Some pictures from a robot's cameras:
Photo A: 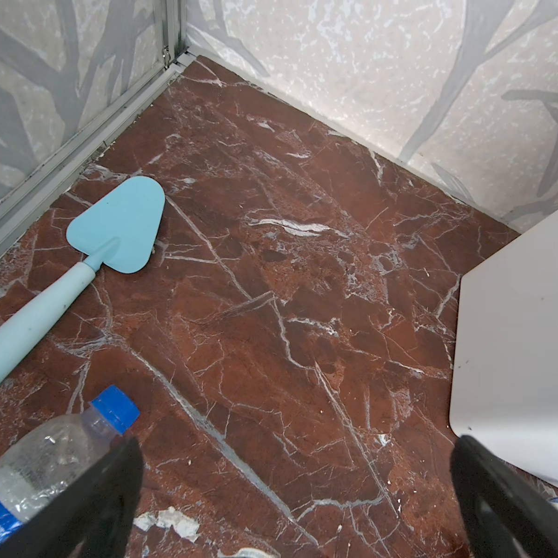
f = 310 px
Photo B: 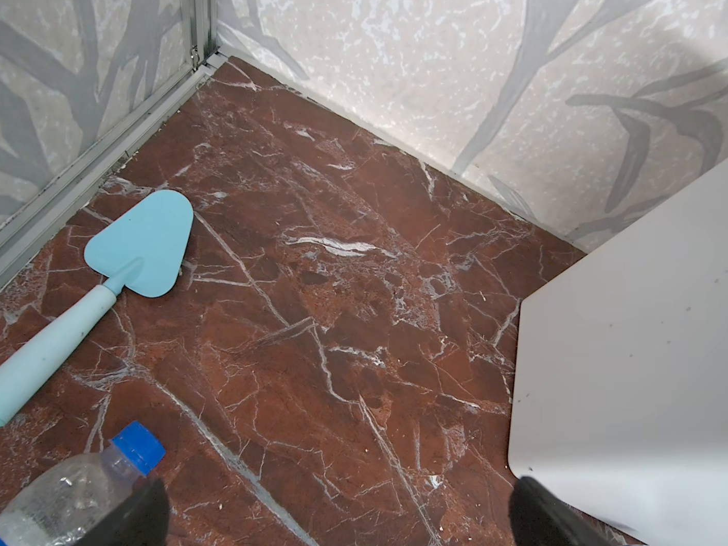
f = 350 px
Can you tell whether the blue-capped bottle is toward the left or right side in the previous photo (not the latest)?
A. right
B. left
B
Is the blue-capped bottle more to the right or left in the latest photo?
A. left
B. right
A
